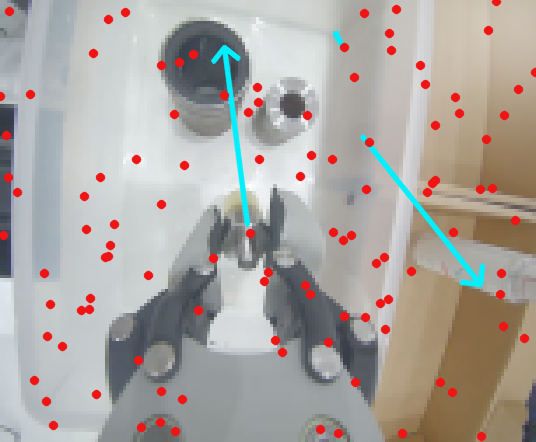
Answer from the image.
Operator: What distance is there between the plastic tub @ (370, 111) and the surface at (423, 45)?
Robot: Approximately 0.045 m
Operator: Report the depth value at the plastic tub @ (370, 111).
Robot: Approximately 0.152 m
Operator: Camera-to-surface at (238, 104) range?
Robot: Approximately 0.135 m
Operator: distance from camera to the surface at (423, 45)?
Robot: Approximately 0.116 m
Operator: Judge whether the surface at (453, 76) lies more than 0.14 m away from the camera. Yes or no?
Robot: Yes
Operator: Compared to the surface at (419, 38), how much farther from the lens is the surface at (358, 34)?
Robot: Approximately 0.049 m
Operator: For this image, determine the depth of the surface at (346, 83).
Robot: Approximately 0.179 m
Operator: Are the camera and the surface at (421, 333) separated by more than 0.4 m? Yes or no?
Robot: No
